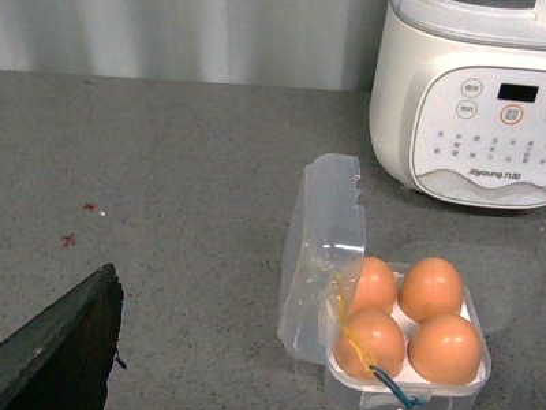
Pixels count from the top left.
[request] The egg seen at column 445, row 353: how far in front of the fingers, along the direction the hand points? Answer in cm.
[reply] 14.0 centimetres.
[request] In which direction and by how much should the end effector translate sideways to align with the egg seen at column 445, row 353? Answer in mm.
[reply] 78 millimetres to the right.
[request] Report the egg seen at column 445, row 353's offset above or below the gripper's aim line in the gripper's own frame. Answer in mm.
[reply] 177 millimetres down.
